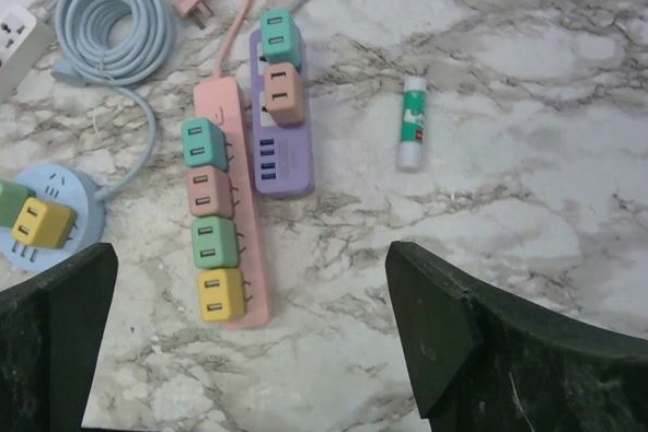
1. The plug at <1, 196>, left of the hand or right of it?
left
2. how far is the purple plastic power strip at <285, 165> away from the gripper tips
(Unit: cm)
27.1
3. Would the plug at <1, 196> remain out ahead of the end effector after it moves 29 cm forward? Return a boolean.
False
